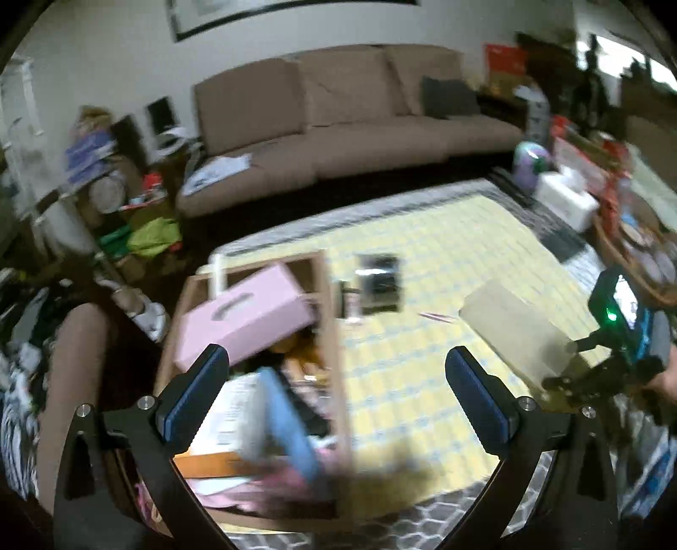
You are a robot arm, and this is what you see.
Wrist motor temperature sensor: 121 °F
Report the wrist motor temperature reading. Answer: The wrist motor temperature is 121 °F.
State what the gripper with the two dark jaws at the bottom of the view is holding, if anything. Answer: Nothing
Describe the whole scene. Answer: A cluttered living room is seen from above a table covered with a yellow checked cloth. An open box full of assorted items, including a pink box, sits on the table, with a brown sofa behind it. More belongings are piled up on both sides of the room.
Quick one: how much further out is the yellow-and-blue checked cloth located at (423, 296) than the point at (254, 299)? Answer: 10.1 centimeters
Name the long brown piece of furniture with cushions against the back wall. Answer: A sofa
